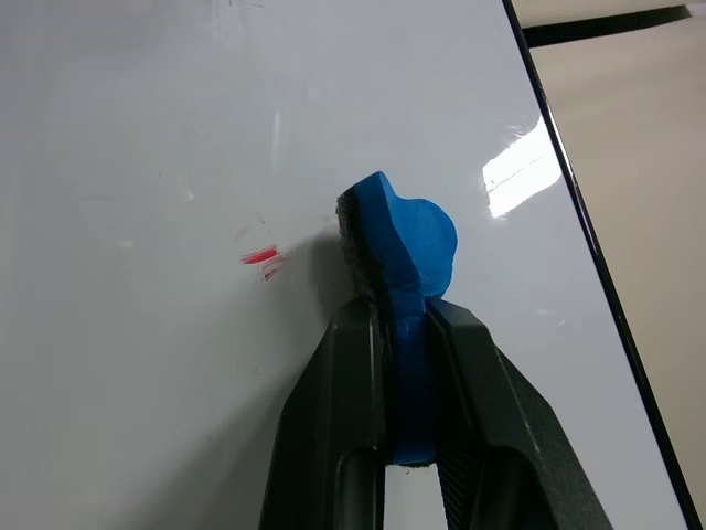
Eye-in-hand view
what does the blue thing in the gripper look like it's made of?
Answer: it looks like soft foam with a dark, fuzzy felt-like layer on one side.
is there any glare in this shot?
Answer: yes, there's a bright reflection on the glossy white surface near its right edge.
which is deeper the point at (x=424, y=279) or the point at (x=468, y=336)
Answer: the point at (x=424, y=279)
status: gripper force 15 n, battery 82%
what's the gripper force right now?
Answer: 15 n
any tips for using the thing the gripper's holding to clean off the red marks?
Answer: keep a steady grip on it and press the dark fuzzy side flat against the marks while wiping gently.
If you measured from the camera, would the blue eraser @ (x=403, y=248) or the spot @ (x=261, y=260) be closer?
Answer: the blue eraser
